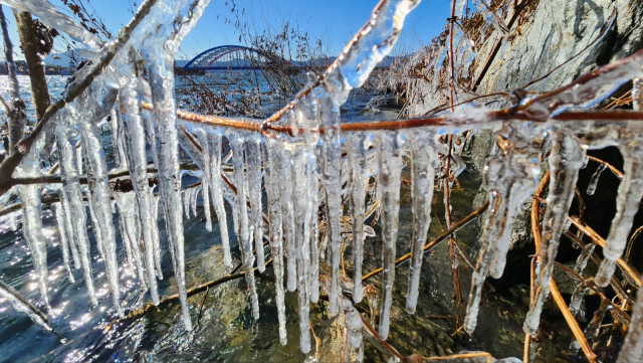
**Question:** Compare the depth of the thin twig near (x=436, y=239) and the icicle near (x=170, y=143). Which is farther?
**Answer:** The thin twig.

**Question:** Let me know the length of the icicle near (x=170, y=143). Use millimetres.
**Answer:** 285 mm.

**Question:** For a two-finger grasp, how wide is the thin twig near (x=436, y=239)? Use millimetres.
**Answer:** 8 mm.

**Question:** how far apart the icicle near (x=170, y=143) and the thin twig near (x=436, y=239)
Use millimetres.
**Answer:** 360 mm.

